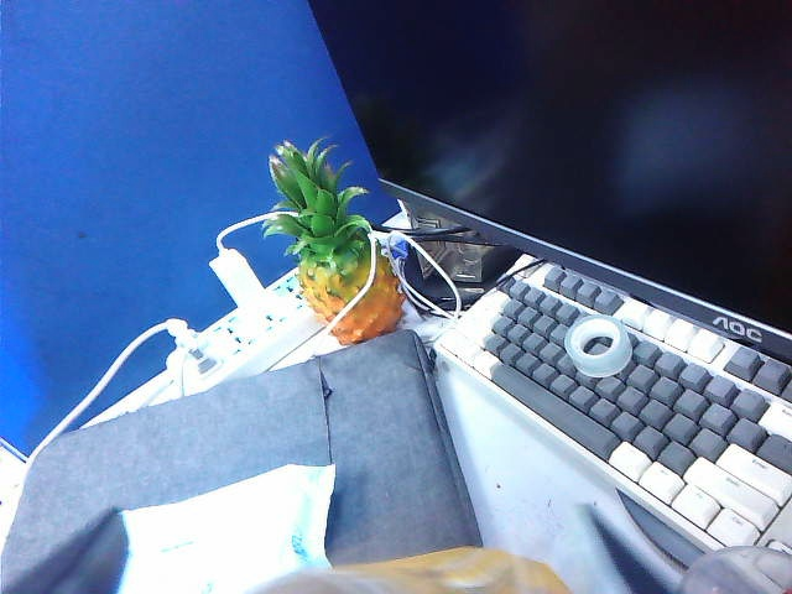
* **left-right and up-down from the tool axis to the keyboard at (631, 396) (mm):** right: 171, down: 197
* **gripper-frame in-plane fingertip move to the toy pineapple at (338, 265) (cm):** left: 6.1, down: 17.4
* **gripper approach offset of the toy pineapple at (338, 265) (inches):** 16.0
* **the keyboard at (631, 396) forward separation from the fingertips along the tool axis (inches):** 10.0
